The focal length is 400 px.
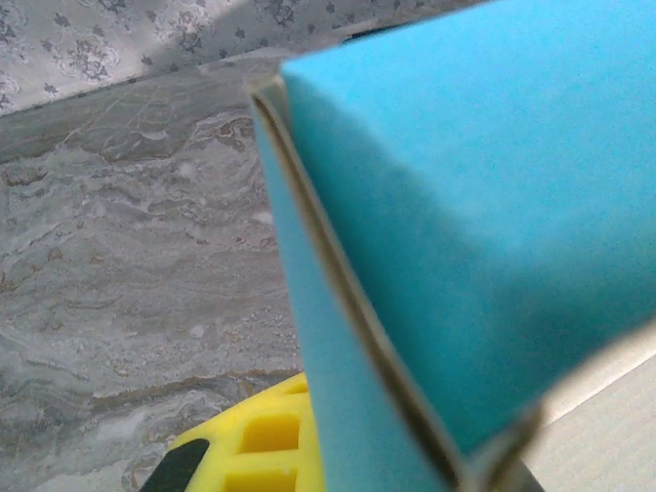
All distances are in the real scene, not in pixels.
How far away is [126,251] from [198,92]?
210 millimetres

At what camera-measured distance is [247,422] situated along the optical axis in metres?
0.069

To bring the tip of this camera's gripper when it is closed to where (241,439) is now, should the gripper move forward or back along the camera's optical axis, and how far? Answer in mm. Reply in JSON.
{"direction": "back", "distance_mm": 28}

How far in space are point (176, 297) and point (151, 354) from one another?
4.8 cm

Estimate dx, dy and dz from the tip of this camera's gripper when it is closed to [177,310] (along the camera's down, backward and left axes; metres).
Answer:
(0.016, -0.232, 0.127)

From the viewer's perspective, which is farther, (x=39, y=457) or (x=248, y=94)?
(x=248, y=94)

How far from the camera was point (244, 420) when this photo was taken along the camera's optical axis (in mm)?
69

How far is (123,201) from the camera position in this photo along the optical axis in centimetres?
38.9

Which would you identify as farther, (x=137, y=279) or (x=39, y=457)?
(x=137, y=279)

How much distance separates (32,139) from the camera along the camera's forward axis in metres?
0.449

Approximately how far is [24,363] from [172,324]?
12.1cm

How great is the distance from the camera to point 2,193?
41.1 centimetres

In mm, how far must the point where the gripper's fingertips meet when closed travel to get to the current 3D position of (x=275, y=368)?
212

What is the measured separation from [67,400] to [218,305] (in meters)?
0.128

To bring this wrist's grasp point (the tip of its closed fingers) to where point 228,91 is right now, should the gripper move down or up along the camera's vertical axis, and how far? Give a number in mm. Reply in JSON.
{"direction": "up", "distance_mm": 211}

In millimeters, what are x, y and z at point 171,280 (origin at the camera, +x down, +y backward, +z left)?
(28, -339, 136)

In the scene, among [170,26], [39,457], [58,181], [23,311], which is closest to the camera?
[39,457]

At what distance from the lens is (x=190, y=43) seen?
1.569ft

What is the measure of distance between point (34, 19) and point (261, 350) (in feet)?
1.372

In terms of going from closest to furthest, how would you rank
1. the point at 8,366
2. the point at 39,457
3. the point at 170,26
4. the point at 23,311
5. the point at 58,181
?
the point at 39,457 → the point at 8,366 → the point at 23,311 → the point at 58,181 → the point at 170,26

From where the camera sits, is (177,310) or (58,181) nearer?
(177,310)

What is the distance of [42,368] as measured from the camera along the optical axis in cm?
31.0

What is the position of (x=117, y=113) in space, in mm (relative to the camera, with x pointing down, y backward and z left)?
(-153, -457, 247)

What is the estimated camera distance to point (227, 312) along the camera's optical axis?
319 millimetres

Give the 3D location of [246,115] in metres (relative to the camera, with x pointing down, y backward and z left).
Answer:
(-0.142, -0.434, 0.093)

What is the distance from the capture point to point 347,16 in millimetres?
508

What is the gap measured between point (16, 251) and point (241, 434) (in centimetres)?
41.5
